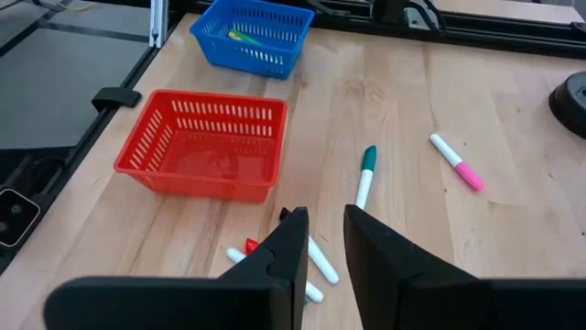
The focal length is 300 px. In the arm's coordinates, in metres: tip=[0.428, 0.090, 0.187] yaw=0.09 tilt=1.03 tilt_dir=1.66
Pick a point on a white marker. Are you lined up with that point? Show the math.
White marker: pixel (318, 296)
Spot straight below the gripper: (306, 321)
Gap right in the picture ≈ 0.011 m
Gap up in the picture ≈ 0.019 m
Picture right, in the arm's axes = (cos(yaw), sin(yaw)) = (cos(0.09), sin(0.09)) = (0.996, 0.090)
Picture up, in the arm's axes = (-sin(yaw), cos(yaw)) = (-0.090, 0.996)
Move = gap right × picture right + gap up × picture up = 0.011 × (0.996, 0.090) + 0.019 × (-0.090, 0.996) = (0.009, 0.020) m
Target = tip + move = (0.428, 0.090) + (0.009, 0.020) = (0.437, 0.110) m
Distance to move = √(0.009² + 0.020²) = 0.022 m
Lined up (within 0.02 m)? 0.022 ≥ 0.02, so no
